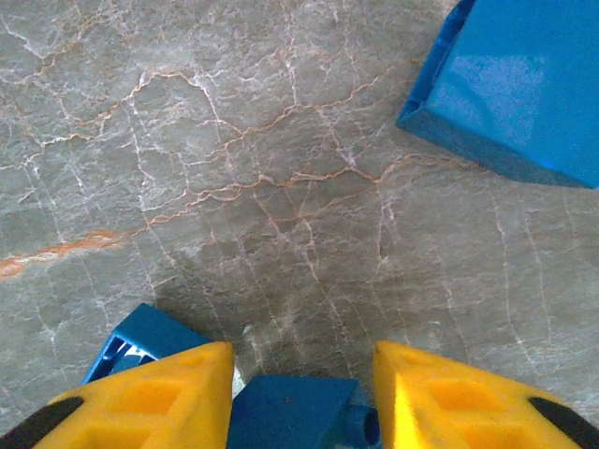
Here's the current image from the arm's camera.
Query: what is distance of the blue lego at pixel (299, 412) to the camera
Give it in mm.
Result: 92 millimetres
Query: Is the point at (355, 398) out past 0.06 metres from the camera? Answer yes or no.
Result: yes
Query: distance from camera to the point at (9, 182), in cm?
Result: 11.2 centimetres
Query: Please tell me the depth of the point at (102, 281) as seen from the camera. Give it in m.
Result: 0.115 metres
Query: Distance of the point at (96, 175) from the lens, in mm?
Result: 110 millimetres
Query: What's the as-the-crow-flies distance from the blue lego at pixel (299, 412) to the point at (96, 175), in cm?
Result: 8.9 centimetres
